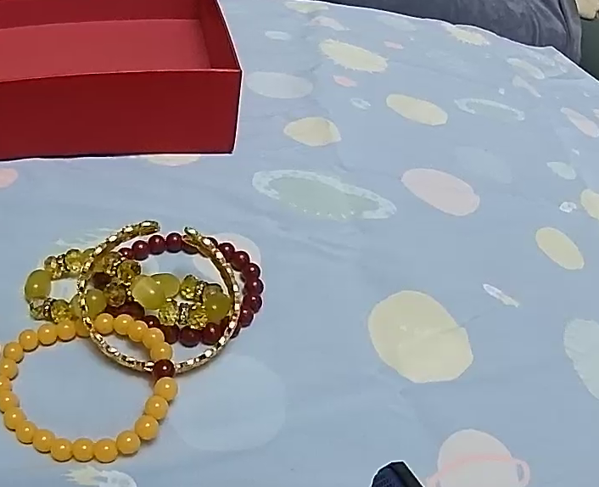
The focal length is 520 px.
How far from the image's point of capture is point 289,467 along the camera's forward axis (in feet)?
0.517

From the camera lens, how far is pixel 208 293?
194mm

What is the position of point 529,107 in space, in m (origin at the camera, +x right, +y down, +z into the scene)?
(0.219, -0.130, 0.448)

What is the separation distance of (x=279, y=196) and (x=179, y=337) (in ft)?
0.333

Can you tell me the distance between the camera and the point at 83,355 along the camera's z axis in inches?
6.78

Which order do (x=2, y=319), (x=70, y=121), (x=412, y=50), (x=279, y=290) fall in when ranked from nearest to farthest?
(x=2, y=319)
(x=279, y=290)
(x=70, y=121)
(x=412, y=50)

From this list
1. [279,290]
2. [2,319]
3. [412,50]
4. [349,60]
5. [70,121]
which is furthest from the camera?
[412,50]

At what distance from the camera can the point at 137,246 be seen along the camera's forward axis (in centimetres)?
20.7

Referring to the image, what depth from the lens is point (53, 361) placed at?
16.7 cm

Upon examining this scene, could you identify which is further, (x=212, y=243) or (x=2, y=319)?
(x=212, y=243)

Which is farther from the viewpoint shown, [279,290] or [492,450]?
[279,290]

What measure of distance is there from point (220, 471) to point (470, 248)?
0.173 metres

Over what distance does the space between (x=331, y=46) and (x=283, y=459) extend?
0.378m

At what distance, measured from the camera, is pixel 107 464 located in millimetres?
144

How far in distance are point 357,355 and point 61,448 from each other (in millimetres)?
113

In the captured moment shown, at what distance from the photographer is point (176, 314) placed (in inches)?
7.17

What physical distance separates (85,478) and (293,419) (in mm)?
72

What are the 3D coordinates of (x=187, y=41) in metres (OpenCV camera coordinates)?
(-0.081, -0.166, 0.401)

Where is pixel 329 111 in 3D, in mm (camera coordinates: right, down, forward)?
(23, -87, 345)

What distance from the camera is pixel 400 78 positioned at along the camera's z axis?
16.53 inches

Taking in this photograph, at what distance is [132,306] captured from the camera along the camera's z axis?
18.3 cm

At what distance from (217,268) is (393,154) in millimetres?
154

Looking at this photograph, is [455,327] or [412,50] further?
[412,50]
